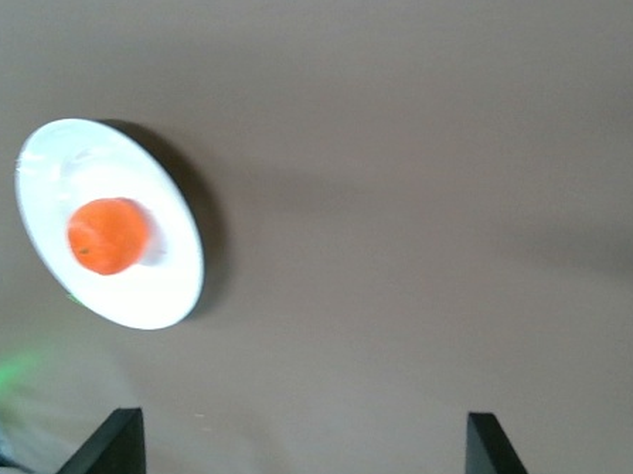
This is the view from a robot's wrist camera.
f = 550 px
[request] For alignment with the orange at pixel x=106, y=235, how should the TCP move across and up or down in its own frame in meters? Positive means left and up.
[reply] (+0.206, +0.011)
[request] If the end effector travels 0.2 m straight along where it's pointed, does it stop short of the plate at pixel x=160, y=295?
[reply] yes
[request] In gripper-forward terms, how far away is the orange at pixel x=106, y=235 from the tips in meters?
[reply] 0.344
[request] Which way, and how far, should the hand shift sideways to be centered on the plate at pixel x=160, y=295 in meters? Count left as positive.
[reply] +0.173
